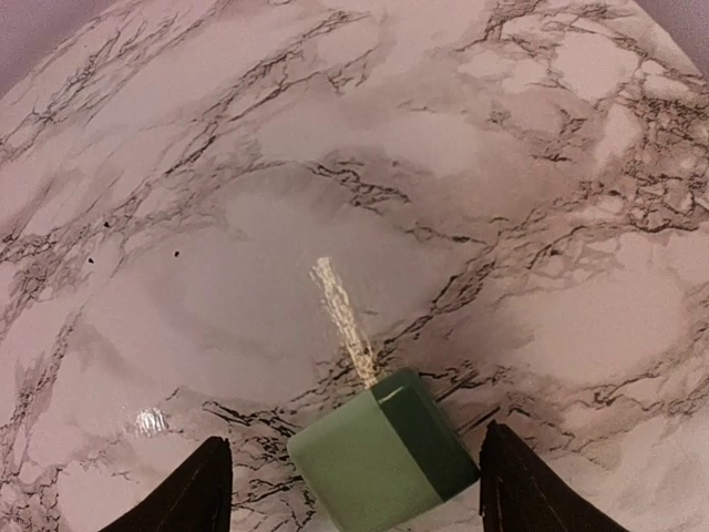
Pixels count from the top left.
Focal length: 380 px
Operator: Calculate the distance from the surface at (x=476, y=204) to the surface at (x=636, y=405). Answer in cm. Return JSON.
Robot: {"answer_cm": 9.9}
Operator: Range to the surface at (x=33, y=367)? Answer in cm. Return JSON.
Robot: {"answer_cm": 15.7}
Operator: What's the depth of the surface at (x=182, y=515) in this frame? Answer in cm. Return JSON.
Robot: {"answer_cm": 6.3}
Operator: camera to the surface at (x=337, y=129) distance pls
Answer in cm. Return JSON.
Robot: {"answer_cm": 15.5}
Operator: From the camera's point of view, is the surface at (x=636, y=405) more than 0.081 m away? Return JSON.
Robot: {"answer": true}
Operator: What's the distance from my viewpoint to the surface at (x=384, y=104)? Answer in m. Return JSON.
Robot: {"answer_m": 0.155}
